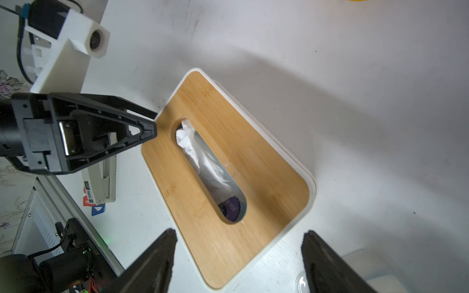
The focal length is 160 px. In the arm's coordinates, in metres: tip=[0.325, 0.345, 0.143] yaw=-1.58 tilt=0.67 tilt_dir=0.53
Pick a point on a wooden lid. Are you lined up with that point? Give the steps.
Wooden lid: at (253, 177)
Spot straight below the gripper: (258, 214)
Offset right in the image ≈ -0.003 m
Offset up in the image ≈ 0.029 m
Image right, in the arm's axes = (cos(yaw), sin(yaw)) = (cos(-1.58), sin(-1.58)) = (-0.009, -1.000)
Image up, in the arm's axes = (-sin(yaw), cos(yaw)) = (1.000, -0.009)
Move = offset right * image right + offset up * image up = -0.003 * (-0.009, -1.000) + 0.029 * (1.000, -0.009) = (0.029, 0.003) m
New position = tip + move = (0.325, 0.345) + (0.029, 0.003) = (0.354, 0.348) m
Length of the move = sqrt(0.029^2 + 0.003^2) = 0.029 m
Lined up (within 0.02 m)? 0.029 >= 0.02, so no
